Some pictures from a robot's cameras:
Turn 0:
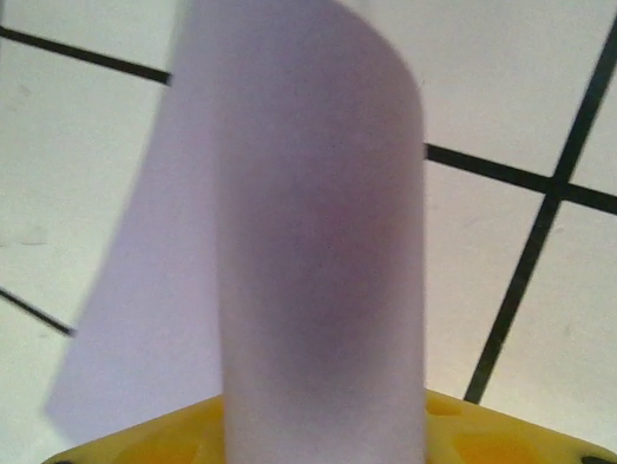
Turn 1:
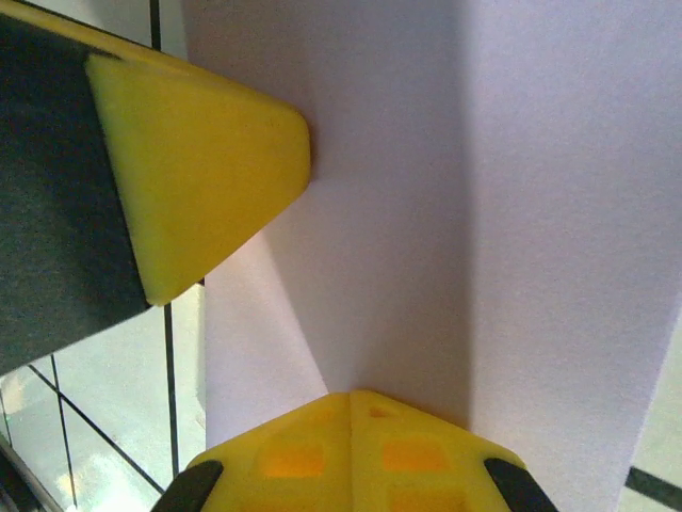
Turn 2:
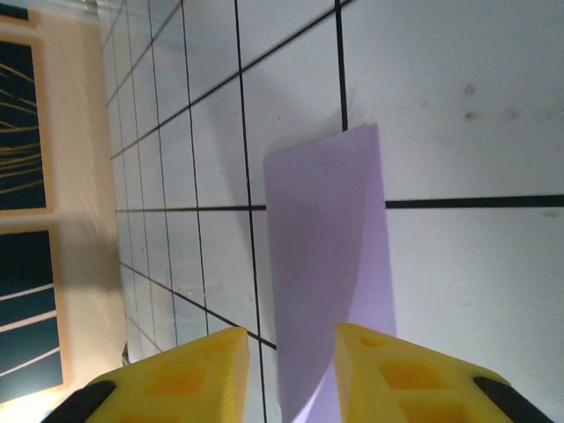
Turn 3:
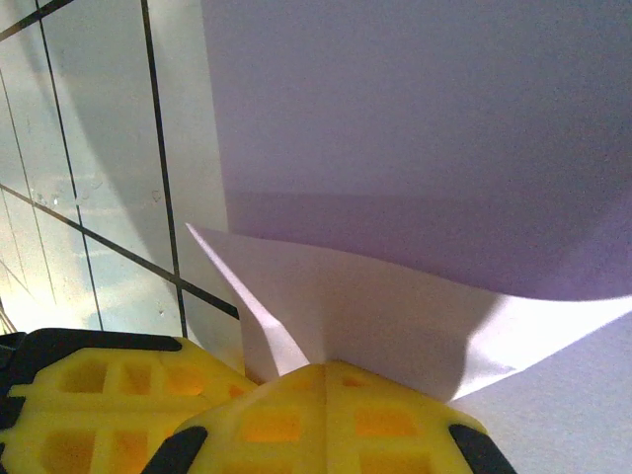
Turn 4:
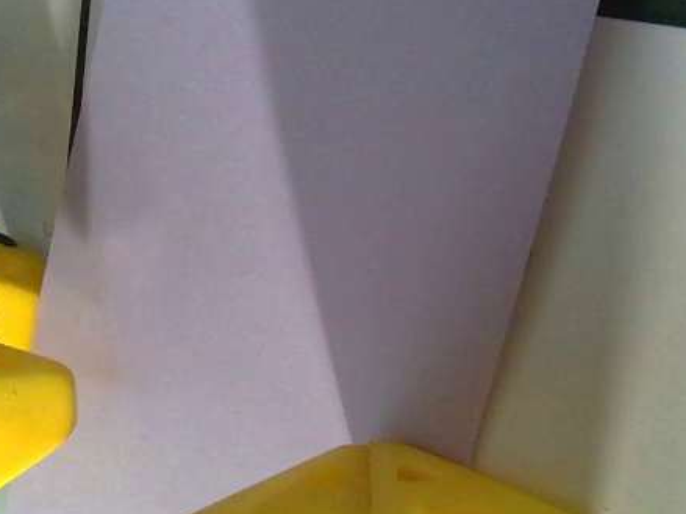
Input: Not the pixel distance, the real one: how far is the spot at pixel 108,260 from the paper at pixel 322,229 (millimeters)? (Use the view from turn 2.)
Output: About 669 mm
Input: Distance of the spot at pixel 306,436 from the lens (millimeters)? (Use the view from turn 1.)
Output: About 71 mm
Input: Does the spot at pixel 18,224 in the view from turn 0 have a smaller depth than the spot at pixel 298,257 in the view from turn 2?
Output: Yes
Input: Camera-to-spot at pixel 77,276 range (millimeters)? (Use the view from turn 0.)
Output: About 171 mm
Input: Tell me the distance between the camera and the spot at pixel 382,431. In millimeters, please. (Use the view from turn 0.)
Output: About 65 mm
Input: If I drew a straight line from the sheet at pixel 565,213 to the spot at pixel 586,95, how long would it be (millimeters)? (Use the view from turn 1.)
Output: About 16 mm
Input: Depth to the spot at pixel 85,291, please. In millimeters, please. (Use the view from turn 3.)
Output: About 228 mm
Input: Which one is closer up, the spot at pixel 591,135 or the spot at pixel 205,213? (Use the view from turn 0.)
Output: The spot at pixel 591,135
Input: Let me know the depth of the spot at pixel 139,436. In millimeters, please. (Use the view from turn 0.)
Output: About 71 mm
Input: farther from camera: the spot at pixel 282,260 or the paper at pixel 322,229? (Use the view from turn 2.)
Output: The spot at pixel 282,260
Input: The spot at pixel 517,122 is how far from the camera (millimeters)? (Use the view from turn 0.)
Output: About 106 mm
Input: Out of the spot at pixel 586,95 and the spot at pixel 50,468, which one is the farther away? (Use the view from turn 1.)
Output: The spot at pixel 50,468
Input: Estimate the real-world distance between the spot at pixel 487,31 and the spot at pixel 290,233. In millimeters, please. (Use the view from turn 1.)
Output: About 53 mm
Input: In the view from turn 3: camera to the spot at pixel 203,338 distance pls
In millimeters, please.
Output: About 137 mm
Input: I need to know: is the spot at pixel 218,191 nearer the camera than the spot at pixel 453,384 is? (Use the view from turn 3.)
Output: No
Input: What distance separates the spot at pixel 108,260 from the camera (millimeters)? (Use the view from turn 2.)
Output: About 734 mm
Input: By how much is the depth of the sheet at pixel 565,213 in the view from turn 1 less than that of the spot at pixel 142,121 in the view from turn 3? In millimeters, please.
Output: 69 mm
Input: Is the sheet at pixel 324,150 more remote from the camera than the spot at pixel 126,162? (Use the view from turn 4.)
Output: No
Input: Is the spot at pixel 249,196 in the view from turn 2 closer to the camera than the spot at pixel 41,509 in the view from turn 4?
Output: No
